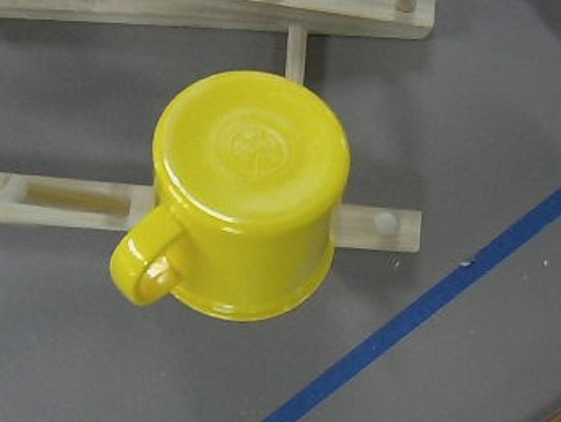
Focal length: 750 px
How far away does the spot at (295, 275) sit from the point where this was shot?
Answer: From the viewpoint of this photo, the spot at (295, 275) is 27.6 centimetres away.
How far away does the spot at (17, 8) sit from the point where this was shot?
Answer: From the viewpoint of this photo, the spot at (17, 8) is 37.1 centimetres away.
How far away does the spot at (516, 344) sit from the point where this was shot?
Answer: From the viewpoint of this photo, the spot at (516, 344) is 33.1 centimetres away.
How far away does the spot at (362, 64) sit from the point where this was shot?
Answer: From the viewpoint of this photo, the spot at (362, 64) is 35.4 centimetres away.
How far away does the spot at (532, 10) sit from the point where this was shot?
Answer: From the viewpoint of this photo, the spot at (532, 10) is 34.2 centimetres away.
